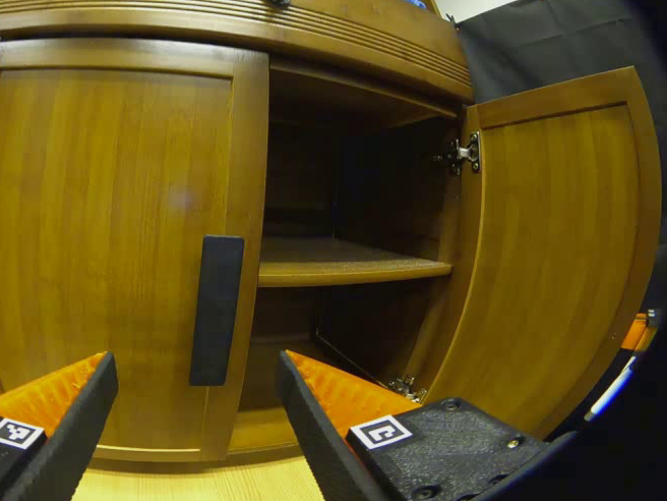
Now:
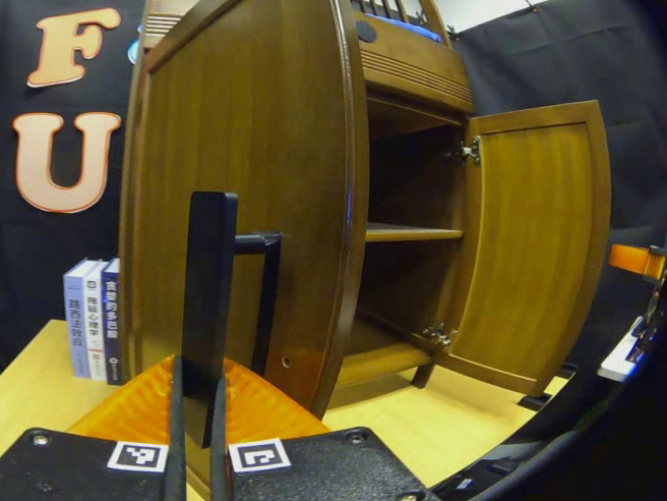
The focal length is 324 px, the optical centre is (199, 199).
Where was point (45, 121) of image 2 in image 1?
out of view
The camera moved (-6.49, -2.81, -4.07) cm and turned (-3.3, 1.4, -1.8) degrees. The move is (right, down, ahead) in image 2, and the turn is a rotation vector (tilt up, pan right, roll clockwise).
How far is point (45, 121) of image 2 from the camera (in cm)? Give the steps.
Same point in image 1: out of view, so can't triangulate
Estimated depth ~ 28.6 cm
